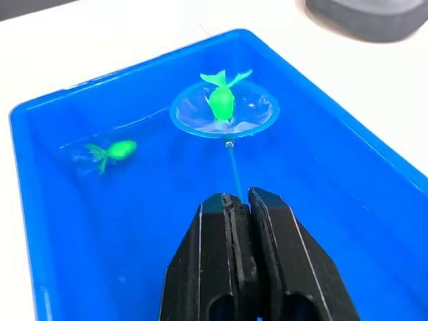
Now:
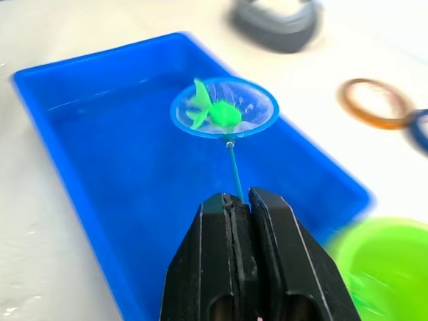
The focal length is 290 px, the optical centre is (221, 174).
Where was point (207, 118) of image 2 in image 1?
hidden
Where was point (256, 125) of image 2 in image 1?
moved
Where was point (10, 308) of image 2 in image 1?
out of view
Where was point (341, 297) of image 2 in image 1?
on the gripper
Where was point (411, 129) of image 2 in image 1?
out of view
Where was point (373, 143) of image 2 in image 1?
out of view
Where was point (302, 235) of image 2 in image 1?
on the gripper
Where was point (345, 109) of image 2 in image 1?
out of view
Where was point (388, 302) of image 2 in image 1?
out of view
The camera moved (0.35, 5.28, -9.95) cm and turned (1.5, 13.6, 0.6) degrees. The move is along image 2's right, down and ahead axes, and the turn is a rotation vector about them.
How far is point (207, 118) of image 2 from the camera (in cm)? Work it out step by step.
Match in image 1: hidden, so can't triangulate
Estimated depth: about 20.5 cm
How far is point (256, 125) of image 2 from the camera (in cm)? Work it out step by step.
Match in image 1: it moved, so can't triangulate
Estimated depth: about 19.6 cm
